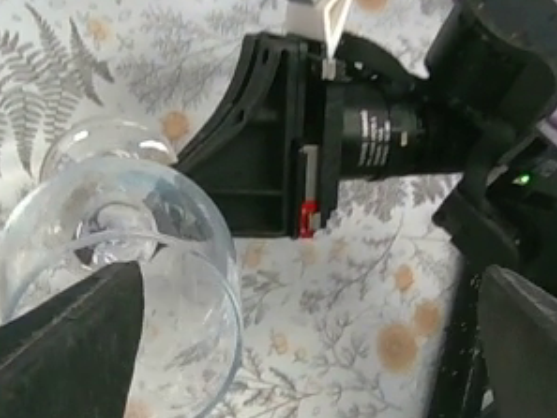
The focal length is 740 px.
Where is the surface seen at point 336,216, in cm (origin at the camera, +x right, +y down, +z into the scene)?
(4.6, 0.6, 56.8)

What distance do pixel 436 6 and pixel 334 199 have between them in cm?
37.3

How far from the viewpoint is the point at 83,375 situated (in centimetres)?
11.9

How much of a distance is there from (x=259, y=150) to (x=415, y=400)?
0.293m

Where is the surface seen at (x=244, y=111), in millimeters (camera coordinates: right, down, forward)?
(-16, -48, 365)

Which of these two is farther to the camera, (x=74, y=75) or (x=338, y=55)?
(x=74, y=75)

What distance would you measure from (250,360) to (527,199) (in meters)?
0.226

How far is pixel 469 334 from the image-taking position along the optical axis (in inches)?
22.86

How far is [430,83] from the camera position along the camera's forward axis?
0.389m

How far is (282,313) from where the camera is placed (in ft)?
1.725

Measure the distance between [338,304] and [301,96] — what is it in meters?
0.231

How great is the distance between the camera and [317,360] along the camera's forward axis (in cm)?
53.4

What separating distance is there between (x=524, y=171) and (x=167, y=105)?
0.813 ft

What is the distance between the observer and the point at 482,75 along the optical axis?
1.168ft

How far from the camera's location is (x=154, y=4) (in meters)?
0.520

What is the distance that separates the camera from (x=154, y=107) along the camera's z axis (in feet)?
1.653

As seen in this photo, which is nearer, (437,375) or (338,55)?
(338,55)

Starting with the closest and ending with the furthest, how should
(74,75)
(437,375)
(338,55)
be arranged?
1. (338,55)
2. (74,75)
3. (437,375)

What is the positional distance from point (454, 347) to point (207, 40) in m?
0.306

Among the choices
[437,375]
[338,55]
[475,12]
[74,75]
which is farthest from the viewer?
[437,375]

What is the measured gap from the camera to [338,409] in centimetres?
53.4

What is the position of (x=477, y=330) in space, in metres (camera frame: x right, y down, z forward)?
(0.158, 0.097, 0.579)
